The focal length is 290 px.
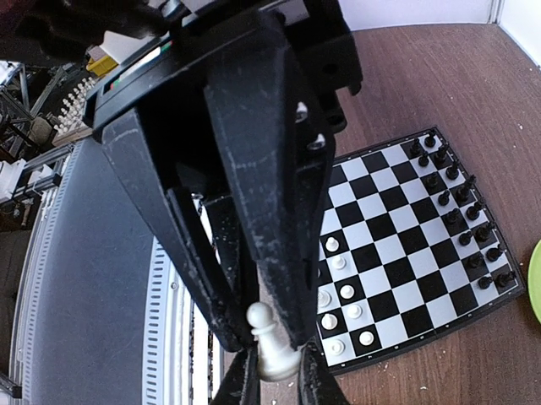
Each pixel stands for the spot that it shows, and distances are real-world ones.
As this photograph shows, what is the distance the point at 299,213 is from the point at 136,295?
410 millimetres

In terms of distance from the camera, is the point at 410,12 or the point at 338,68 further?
the point at 410,12

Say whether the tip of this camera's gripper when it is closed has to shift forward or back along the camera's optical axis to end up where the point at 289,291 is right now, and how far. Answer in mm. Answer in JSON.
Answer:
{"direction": "back", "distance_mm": 23}

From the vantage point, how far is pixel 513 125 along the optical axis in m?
0.37

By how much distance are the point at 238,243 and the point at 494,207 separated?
0.39 meters

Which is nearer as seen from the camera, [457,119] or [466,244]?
[466,244]

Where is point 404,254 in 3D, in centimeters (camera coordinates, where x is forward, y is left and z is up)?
(32.0, -15.7, -6.6)

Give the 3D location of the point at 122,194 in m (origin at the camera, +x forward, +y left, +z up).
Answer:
(0.515, 0.302, 0.012)

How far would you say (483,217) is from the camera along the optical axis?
1.015 ft

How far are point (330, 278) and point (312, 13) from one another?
302 millimetres

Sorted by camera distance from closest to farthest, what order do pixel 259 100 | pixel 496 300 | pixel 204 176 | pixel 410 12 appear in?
pixel 259 100
pixel 204 176
pixel 496 300
pixel 410 12

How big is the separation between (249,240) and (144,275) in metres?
0.42

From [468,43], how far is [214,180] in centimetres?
70.0

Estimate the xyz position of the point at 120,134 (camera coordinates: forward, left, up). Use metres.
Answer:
(0.074, 0.045, 0.019)

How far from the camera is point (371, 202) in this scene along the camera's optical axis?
1.194ft

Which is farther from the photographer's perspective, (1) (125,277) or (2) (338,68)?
(1) (125,277)

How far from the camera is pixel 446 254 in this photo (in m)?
0.30

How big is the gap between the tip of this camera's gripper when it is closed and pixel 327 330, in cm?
24.0

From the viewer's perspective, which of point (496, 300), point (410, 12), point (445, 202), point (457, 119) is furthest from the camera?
point (410, 12)

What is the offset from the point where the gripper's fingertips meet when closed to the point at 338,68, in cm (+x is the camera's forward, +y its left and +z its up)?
(0.7, -2.2, 10.4)

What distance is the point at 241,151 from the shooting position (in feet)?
0.21

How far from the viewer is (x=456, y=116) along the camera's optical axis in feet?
1.34

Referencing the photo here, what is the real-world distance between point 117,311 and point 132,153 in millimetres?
435

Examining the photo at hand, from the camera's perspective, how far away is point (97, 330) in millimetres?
388

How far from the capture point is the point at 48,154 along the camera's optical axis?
676mm

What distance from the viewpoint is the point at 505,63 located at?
0.43 meters

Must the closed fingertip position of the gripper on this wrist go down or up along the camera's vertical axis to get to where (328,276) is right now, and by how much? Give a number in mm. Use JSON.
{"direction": "down", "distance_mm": 37}
